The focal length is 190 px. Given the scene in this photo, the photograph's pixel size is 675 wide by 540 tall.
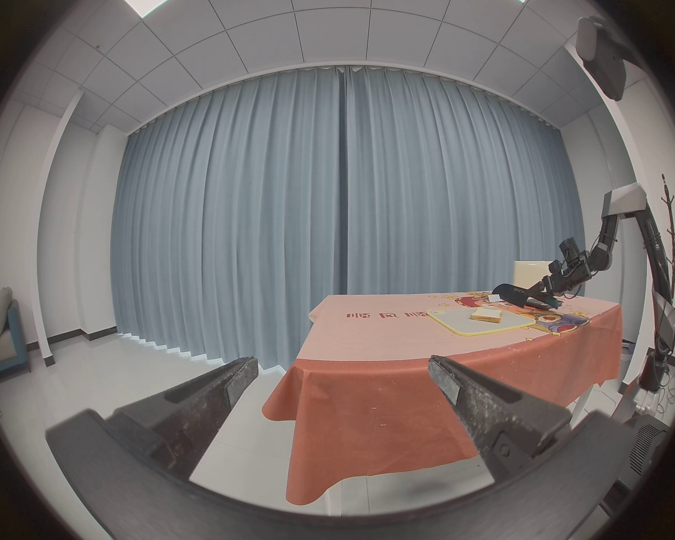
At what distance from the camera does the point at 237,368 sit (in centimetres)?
7.8

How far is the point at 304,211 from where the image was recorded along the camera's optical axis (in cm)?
127.1

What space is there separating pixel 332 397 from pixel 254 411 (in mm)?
1085

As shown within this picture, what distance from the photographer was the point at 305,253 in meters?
1.273

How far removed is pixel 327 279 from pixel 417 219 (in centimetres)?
78.7

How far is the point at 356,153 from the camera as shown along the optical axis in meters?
1.228

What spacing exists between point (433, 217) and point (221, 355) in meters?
2.093

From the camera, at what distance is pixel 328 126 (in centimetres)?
124.4

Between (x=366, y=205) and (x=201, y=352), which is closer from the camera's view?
(x=366, y=205)

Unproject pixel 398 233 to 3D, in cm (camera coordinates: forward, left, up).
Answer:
(127.6, -44.2, 26.3)

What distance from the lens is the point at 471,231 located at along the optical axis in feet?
4.025

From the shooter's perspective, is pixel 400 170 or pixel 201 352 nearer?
pixel 400 170

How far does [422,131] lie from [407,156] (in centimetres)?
31.6

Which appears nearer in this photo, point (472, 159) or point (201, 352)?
point (472, 159)

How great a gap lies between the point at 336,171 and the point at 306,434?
4.619ft

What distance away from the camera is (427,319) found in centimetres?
43.0

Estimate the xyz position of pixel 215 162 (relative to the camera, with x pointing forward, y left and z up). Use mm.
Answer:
(1292, 1090, 961)

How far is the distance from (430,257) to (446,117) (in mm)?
1323

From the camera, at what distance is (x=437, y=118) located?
119.6cm

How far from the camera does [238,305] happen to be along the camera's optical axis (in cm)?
131.8

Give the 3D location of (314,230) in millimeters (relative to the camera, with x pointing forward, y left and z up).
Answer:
(1272, 163, 278)
